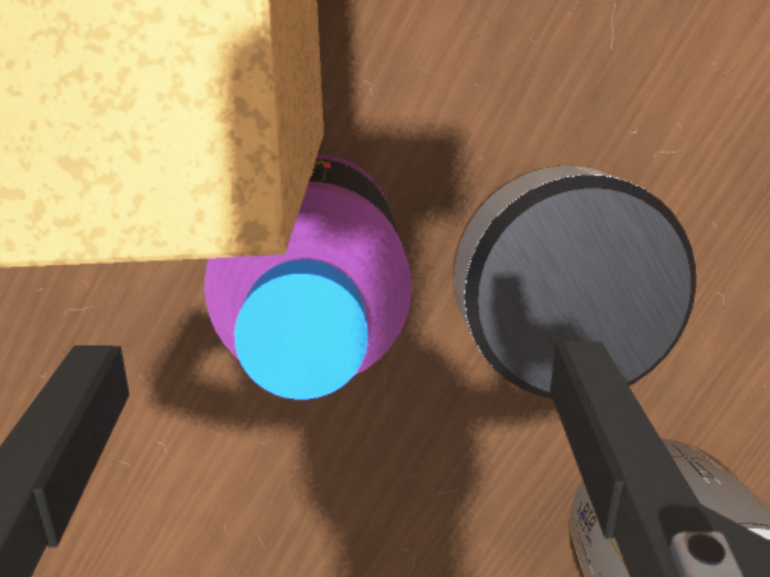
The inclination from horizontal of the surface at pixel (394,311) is 58 degrees.
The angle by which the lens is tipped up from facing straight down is 17 degrees.
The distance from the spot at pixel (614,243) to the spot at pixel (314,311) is 13.4 cm.
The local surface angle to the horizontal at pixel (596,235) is 0 degrees.
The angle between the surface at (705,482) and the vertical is 3 degrees.
